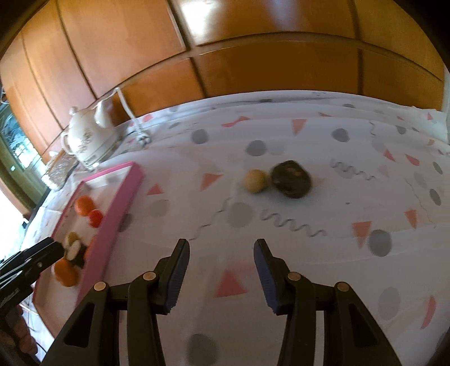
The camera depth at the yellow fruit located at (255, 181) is 0.18 m.
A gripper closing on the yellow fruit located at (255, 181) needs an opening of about 0.03 m.
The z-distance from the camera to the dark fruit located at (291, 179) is 0.16 m.
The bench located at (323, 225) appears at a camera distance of 0.14 m.
